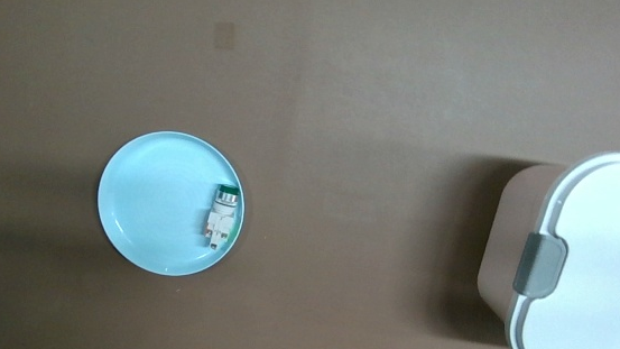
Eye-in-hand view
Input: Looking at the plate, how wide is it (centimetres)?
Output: 18.8 cm.
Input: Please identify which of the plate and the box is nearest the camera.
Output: The box.
